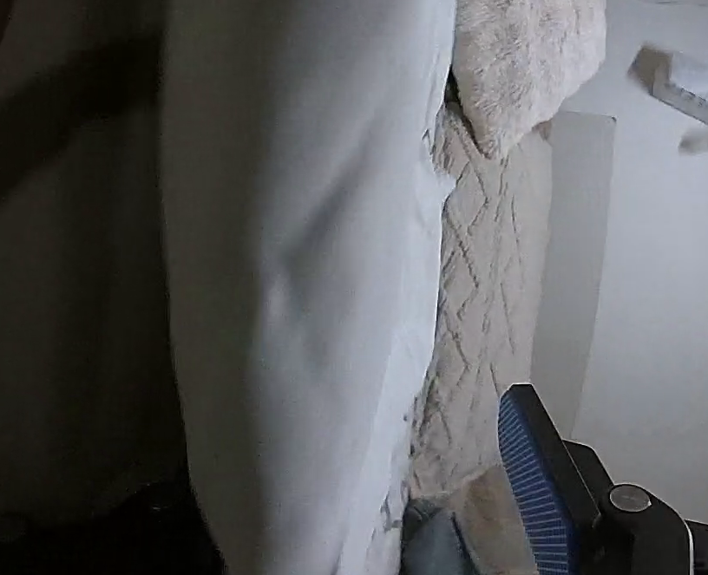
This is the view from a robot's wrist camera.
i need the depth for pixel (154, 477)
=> 3.0 in
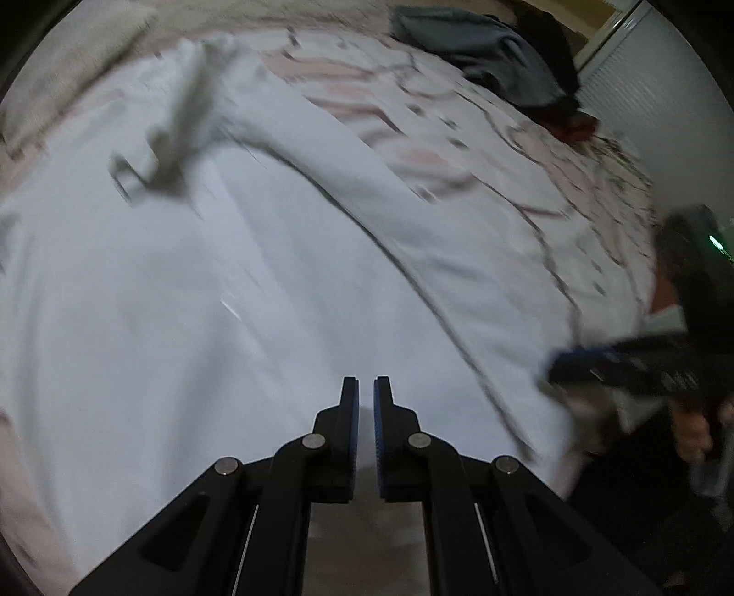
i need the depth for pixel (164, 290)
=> 6.2 in
